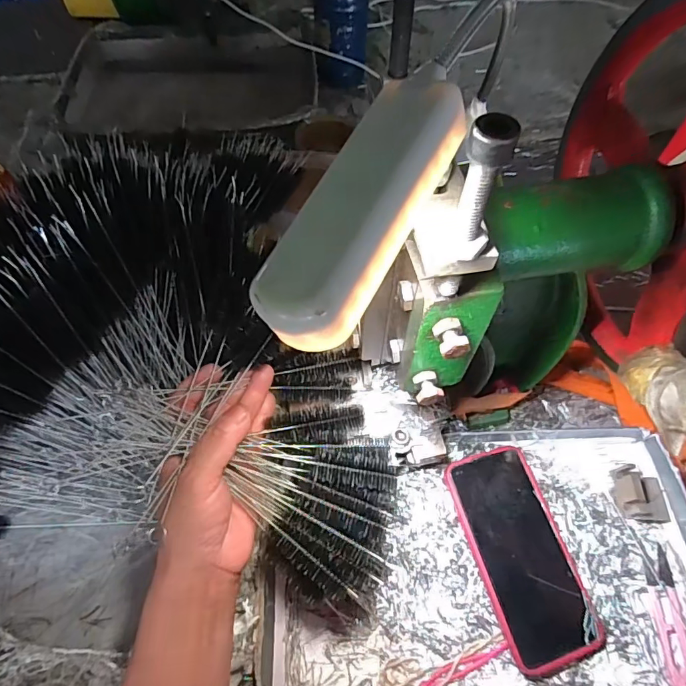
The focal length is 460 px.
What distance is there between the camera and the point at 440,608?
37.6cm

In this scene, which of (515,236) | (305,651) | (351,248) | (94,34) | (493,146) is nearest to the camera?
(351,248)

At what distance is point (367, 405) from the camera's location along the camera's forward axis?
391 millimetres

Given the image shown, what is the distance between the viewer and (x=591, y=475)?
0.43 meters

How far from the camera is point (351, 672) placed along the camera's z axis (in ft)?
1.16

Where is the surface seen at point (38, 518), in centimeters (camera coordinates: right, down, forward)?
(-26.9, 15.5, 41.0)

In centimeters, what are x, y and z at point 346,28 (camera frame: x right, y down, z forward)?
(0.5, -46.4, 68.5)

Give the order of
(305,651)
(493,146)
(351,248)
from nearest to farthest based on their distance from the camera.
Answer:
(351,248) < (493,146) < (305,651)

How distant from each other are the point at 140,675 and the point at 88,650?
0.443ft

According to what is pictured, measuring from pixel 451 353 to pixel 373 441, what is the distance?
0.579ft

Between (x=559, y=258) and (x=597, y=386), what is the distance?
0.26m

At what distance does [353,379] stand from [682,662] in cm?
33.6

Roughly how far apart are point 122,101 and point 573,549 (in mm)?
818

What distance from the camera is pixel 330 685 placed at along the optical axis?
13.74 inches

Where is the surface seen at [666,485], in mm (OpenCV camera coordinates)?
(290, 128, 416)

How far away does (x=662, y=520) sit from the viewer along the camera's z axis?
0.42 metres

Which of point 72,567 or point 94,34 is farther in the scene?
point 94,34

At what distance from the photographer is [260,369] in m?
0.35

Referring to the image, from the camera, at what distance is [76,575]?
1.278 feet

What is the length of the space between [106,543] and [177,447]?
0.18 meters

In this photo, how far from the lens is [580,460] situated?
17.30 inches

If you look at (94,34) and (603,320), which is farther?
(94,34)

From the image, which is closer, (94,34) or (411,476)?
(411,476)
